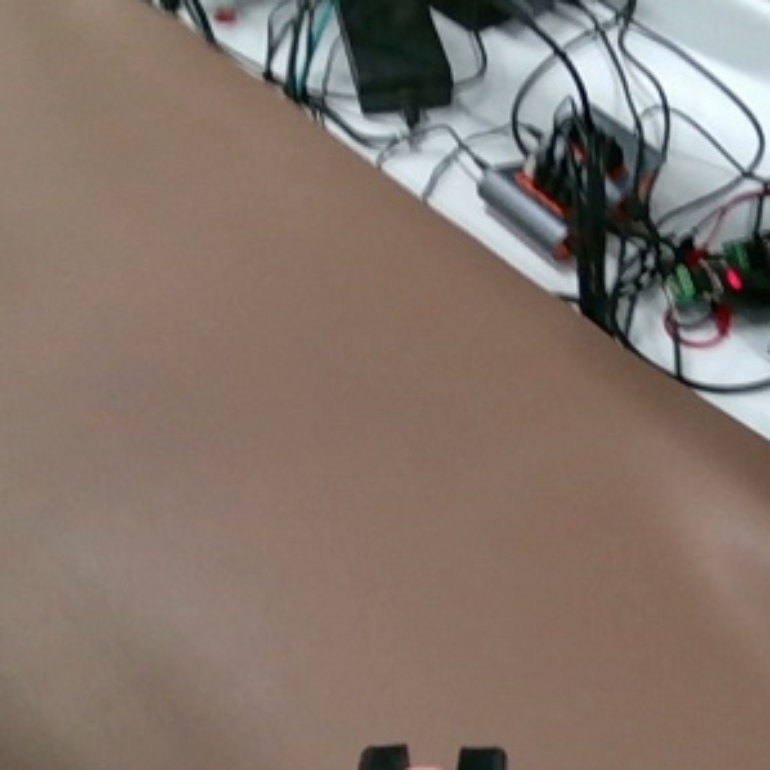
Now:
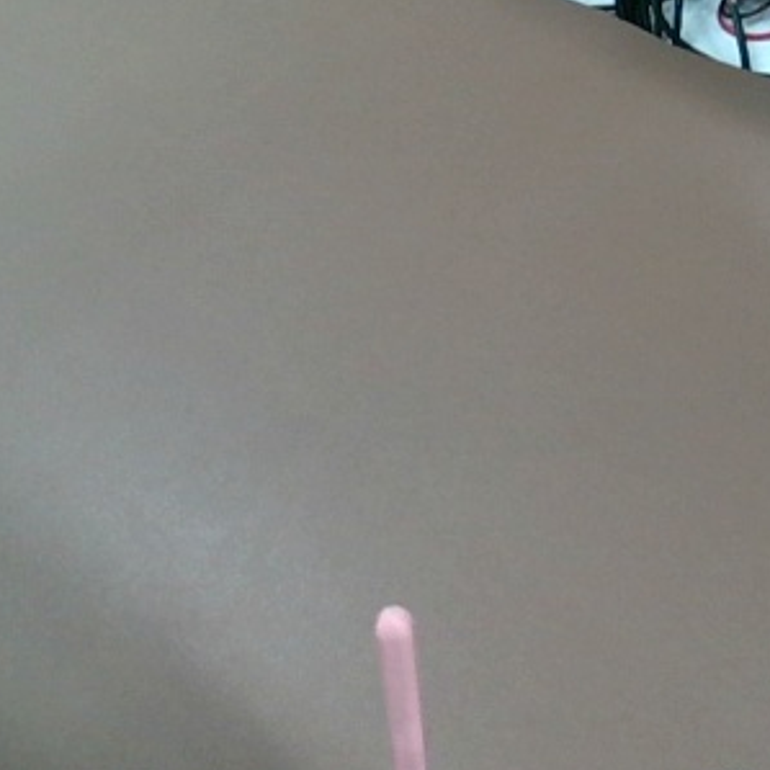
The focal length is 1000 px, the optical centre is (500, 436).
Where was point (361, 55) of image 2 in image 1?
[361, 311]
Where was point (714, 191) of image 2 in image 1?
[630, 489]
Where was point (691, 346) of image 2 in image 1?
[587, 628]
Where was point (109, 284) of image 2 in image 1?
[118, 494]
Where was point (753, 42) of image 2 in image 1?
[688, 348]
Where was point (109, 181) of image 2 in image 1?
[132, 396]
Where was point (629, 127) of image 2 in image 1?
[571, 417]
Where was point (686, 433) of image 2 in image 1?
[569, 707]
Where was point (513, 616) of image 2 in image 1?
out of view
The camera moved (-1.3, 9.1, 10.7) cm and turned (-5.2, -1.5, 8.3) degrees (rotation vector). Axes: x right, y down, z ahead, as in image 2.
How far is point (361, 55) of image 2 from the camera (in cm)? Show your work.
Same point in image 1: (361, 311)
Lens distortion: small
Corrected for the turn = (361, 311) rotated by (5.2, 1.5, -8.3) degrees = (362, 238)
Disparity in y = 238 − 55 = 183 px
Pixels from centre = 238 − 436 = -198 px
Depth = (focal length × move down − pixels from centre × move ahead) ÷ disparity = (1000 × 9.1 − (-198) × 10.7) ÷ 183 = (9100 − (-2118.6)) ÷ 183 = 11218.6 ÷ 183 = 61.3 cm
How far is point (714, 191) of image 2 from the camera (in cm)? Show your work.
Same point in image 1: (630, 489)
Lens distortion: small
Corrected for the turn = (630, 489) rotated by (5.2, 1.5, -8.3) degrees = (656, 377)
Disparity in y = 377 − 191 = 186 px
Pixels from centre = 377 − 436 = -59 px
Depth = (focal length × move down − pixels from centre × move ahead) ÷ disparity = (1000 × 9.1 − (-59) × 10.7) ÷ 186 = (9100 − (-631.3)) ÷ 186 = 9731.3 ÷ 186 = 52.3 cm
